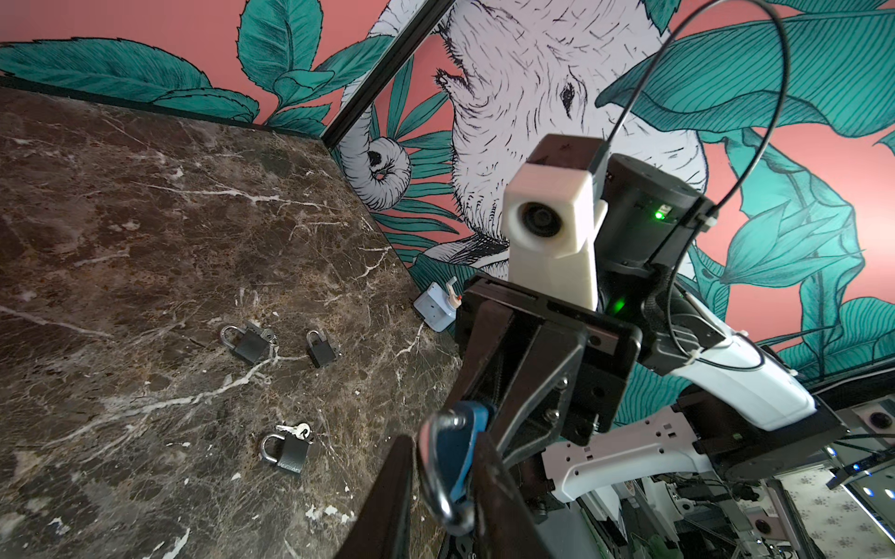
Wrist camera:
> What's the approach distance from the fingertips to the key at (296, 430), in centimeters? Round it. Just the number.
19
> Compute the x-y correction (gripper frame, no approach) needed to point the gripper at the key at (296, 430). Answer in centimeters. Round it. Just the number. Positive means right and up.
-16, -24
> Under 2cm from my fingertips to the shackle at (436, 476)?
yes
